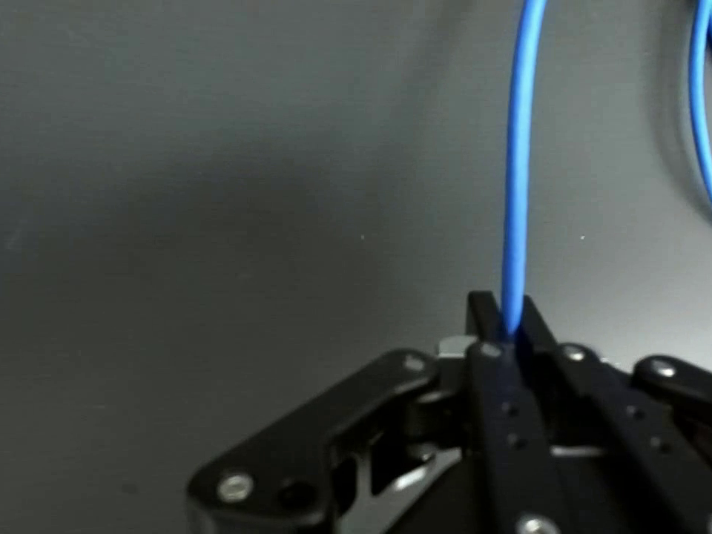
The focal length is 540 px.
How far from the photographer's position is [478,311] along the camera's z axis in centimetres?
15.0

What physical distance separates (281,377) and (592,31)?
0.688 ft

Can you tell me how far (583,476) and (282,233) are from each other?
6.74 inches

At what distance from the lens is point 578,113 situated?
23.3 centimetres

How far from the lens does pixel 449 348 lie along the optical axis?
0.138 metres

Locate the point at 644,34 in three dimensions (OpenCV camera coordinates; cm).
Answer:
(12.1, -9.8, 22.0)

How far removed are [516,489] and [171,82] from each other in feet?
0.599

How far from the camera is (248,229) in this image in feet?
0.764

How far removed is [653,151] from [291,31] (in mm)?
174

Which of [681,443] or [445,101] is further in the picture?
[445,101]

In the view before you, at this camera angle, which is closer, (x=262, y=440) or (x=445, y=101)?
(x=262, y=440)

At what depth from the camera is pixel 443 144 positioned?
0.229 meters

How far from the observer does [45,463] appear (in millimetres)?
272

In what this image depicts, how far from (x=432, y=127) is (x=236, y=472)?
0.562 feet

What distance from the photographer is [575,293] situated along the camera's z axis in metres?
0.282

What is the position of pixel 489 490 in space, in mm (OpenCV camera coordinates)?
(19, 31, 75)

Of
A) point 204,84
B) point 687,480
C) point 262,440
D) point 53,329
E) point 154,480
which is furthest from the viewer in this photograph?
point 154,480

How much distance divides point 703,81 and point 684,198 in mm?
58

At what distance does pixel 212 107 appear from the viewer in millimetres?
208

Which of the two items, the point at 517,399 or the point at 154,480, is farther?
the point at 154,480

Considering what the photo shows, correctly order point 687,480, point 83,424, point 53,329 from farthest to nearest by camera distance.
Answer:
point 83,424 > point 53,329 > point 687,480

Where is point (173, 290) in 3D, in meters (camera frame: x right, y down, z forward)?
(-0.077, 0.010, 0.240)

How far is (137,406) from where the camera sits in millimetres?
266
